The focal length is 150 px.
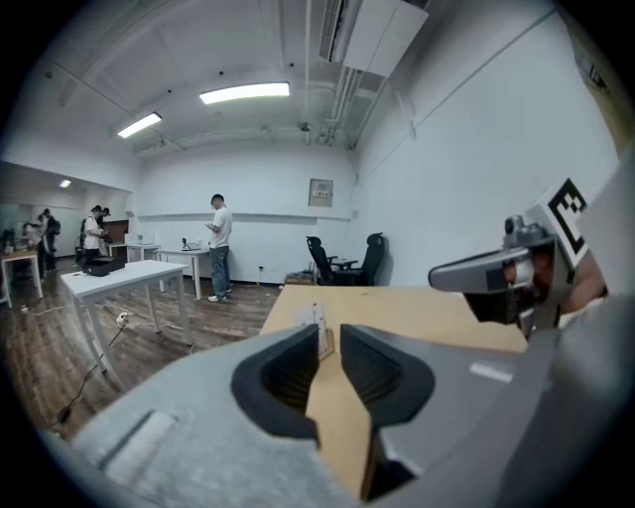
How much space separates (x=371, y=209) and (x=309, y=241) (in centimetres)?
99.9

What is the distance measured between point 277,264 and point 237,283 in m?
0.94

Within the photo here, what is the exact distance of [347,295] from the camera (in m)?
0.72

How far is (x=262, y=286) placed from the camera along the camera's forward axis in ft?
9.05

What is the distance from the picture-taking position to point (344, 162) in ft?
8.69

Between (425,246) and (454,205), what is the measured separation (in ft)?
1.23

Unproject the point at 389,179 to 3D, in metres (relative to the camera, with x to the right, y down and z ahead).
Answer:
(0.748, -0.829, 1.553)

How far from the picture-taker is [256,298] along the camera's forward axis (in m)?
2.22

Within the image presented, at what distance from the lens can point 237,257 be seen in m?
2.70

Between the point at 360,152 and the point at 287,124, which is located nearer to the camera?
the point at 287,124

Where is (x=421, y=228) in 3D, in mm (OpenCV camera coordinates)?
(772, -177, 1070)

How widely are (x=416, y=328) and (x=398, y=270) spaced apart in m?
1.04

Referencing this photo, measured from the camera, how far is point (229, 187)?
8.086ft

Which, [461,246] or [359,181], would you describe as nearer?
[461,246]

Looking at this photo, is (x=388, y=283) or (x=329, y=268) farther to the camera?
(x=329, y=268)

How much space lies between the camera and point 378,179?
6.015ft

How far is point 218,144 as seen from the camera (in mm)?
2306
